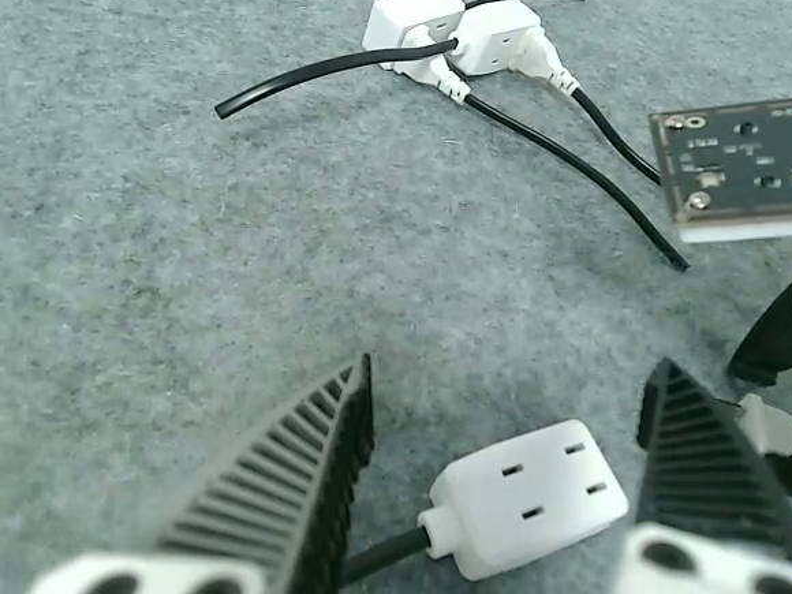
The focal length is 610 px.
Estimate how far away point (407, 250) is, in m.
0.24
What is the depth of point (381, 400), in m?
0.19
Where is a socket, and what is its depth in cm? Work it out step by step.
Pixel: (526, 496)
Edges: (430, 537), (606, 464)
Apparent size = √((606 − 430)² + (537 − 464)²) = 191 px
Actual size ≈ 5.6 cm
Distance from the camera = focal length × actual size / apparent size = 610 × 5.6 / 191 = 17.9 cm
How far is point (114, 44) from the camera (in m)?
0.27
